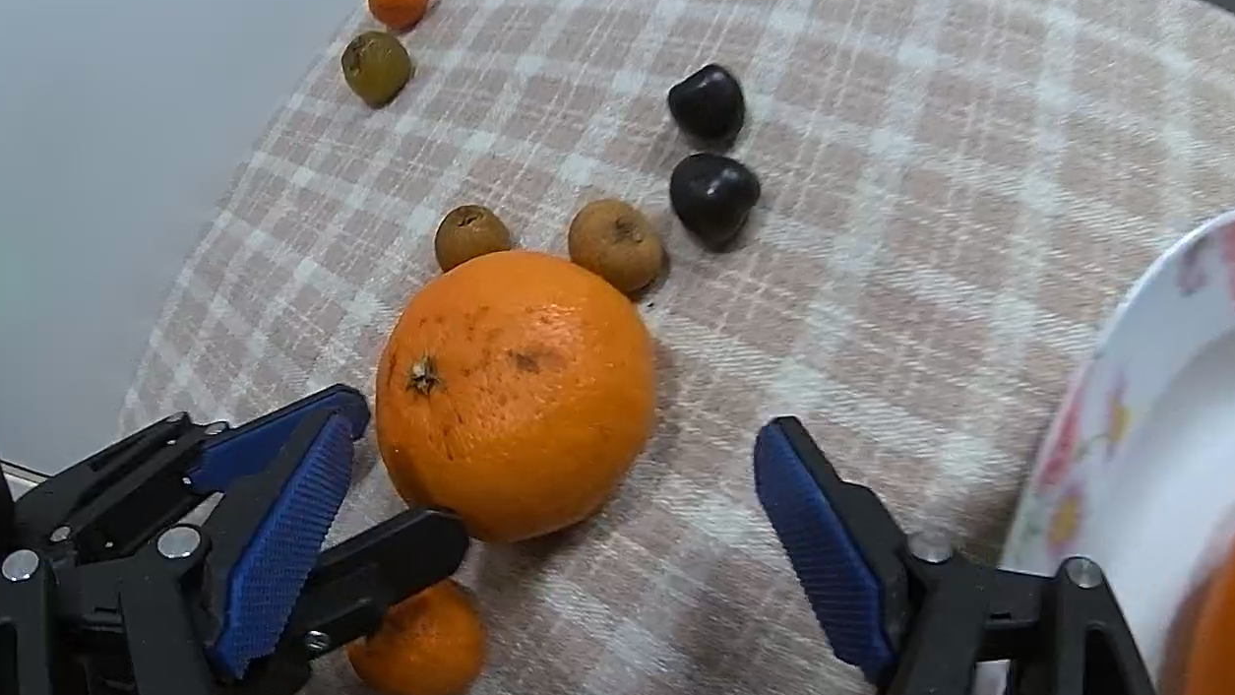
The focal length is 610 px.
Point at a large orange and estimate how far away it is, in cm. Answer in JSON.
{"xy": [517, 374], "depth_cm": 12.2}
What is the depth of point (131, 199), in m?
0.279
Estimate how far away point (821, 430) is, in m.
0.137
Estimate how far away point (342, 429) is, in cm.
11.0
